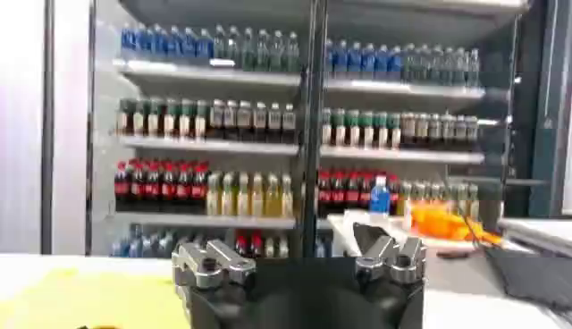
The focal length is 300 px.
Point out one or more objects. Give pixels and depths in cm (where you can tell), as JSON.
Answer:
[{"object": "blue-capped bottle", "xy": [380, 197], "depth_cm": 101.6}, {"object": "orange cloth", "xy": [441, 219]}]

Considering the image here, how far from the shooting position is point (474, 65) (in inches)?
59.09

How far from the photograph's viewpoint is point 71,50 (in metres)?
1.813

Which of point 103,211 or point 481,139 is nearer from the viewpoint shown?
point 103,211

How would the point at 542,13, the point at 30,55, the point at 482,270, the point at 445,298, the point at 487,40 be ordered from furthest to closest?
the point at 542,13, the point at 30,55, the point at 487,40, the point at 482,270, the point at 445,298

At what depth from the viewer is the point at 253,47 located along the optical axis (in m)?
1.408

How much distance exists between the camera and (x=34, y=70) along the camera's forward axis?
1.819 meters

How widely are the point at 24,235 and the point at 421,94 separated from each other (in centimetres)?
258.4

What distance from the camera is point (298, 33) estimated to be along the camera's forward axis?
4.607 feet

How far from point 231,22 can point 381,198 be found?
1.050 meters

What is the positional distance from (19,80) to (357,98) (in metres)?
2.050

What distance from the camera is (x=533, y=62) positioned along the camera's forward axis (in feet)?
7.498

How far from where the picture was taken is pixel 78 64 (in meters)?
1.825

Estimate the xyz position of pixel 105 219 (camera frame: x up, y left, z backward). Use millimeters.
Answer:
(-228, 854, -1358)

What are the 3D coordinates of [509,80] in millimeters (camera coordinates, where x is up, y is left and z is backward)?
(427, -1057, -1404)

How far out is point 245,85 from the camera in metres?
1.408

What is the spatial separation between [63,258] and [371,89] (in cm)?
129.6

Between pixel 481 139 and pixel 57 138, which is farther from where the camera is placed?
pixel 57 138
